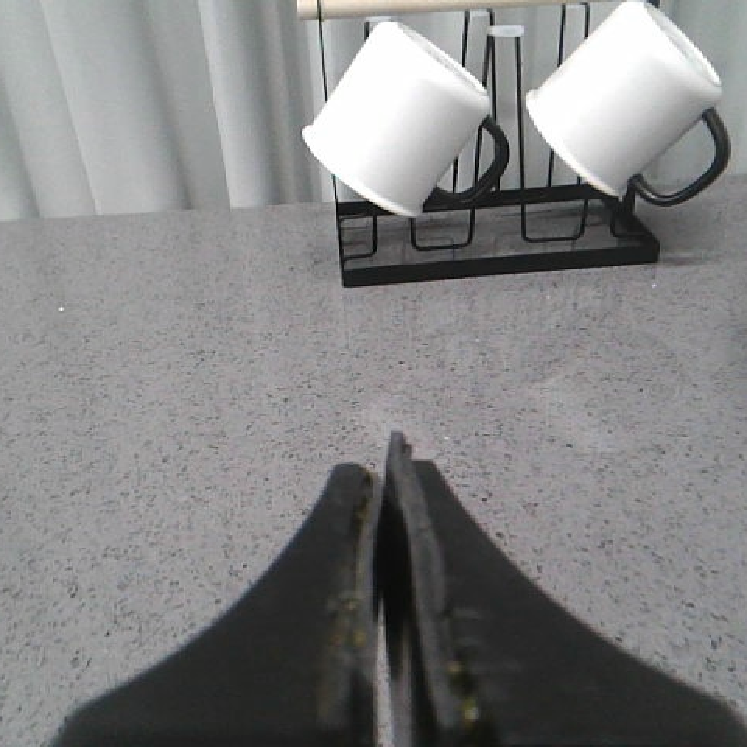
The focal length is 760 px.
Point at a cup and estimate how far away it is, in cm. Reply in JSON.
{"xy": [635, 84], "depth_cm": 45.9}
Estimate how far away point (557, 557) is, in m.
0.32
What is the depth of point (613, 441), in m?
0.39
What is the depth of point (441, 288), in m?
0.54
